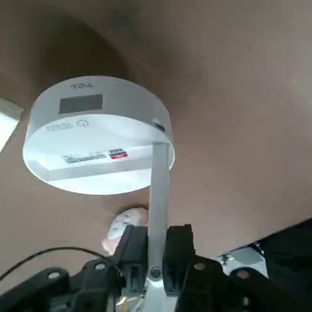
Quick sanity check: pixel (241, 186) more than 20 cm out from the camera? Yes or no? yes
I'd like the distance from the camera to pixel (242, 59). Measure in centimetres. 22.4
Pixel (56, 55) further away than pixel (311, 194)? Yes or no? no
